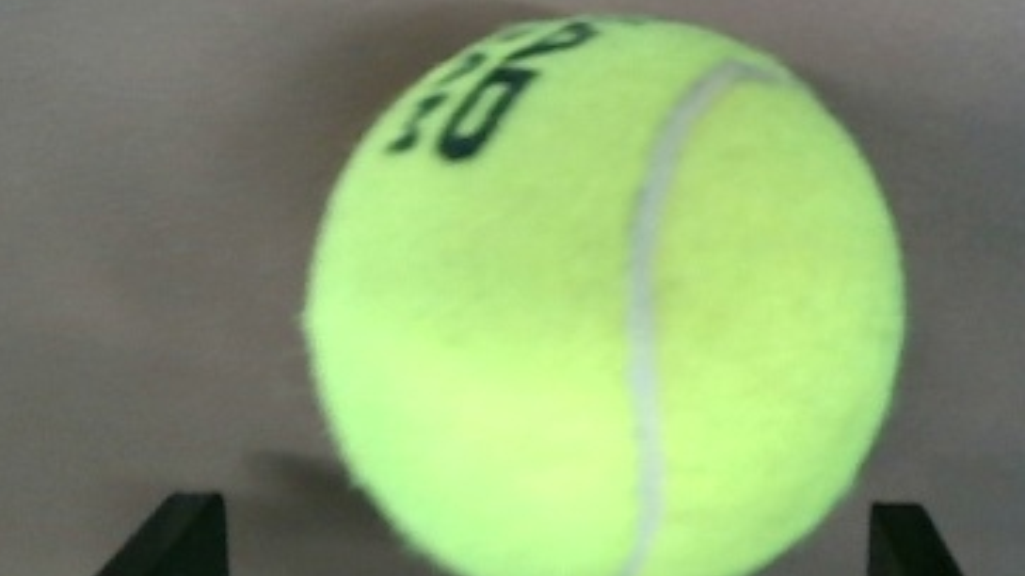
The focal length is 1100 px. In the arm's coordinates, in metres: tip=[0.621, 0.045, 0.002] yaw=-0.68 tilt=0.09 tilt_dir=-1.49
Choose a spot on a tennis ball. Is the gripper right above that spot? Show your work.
Tennis ball: pixel (605, 314)
Where the gripper would land: (555, 513)
Offset right in the image ≈ 0.005 m
Offset up in the image ≈ 0.051 m
Image right, in the arm's axes = (cos(yaw), sin(yaw)) = (cos(-0.68), sin(-0.68)) = (0.778, -0.629)
Image up, in the arm's axes = (-sin(yaw), cos(yaw)) = (0.629, 0.778)
Move = offset right × image right + offset up × image up = 0.005 × (0.778, -0.629) + 0.051 × (0.629, 0.778) = (0.036, 0.037) m
Goal = tip + move = (0.621, 0.045) + (0.036, 0.037) = (0.657, 0.082) m
Length of the move = √(0.036² + 0.037²) = 0.052 m
Lined up (within 0.02 m)? 0.052 ≥ 0.02, so no
